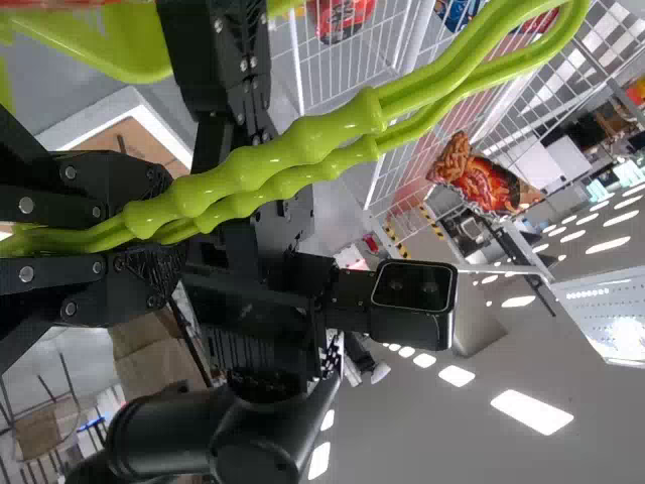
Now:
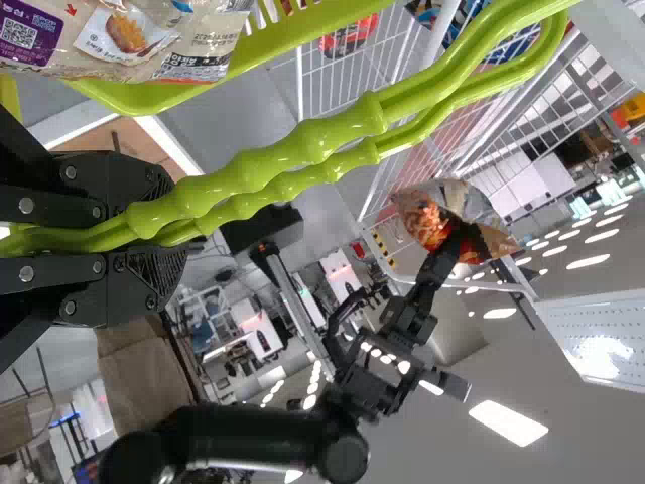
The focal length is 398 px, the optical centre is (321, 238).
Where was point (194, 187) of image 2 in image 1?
moved
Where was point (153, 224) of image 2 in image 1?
moved
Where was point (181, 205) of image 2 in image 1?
moved
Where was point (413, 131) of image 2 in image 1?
moved
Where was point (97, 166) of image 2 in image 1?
on the gripper
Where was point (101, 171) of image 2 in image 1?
on the gripper
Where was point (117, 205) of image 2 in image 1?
on the gripper
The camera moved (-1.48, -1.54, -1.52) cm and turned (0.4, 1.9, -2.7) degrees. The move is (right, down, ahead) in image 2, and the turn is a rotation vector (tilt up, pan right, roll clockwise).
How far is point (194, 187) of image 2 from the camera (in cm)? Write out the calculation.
In image 1: it moved, so can't triangulate
Depth ≈ 14.0 cm
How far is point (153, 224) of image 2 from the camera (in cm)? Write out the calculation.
In image 1: it moved, so can't triangulate
Depth ≈ 14.7 cm
